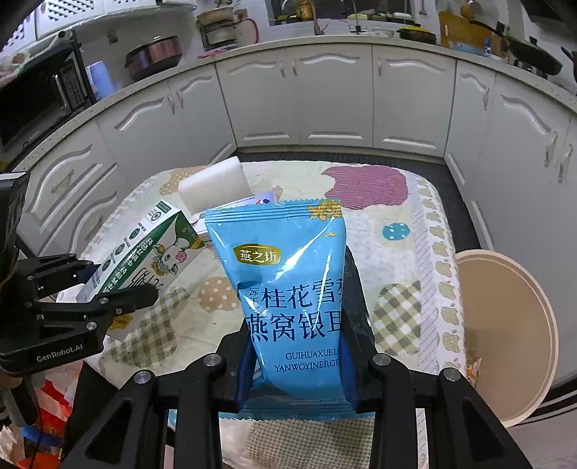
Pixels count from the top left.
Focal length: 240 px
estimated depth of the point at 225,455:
11.9 cm
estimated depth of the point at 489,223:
67.4 cm
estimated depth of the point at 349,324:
9.5 cm
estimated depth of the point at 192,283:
24.2 cm
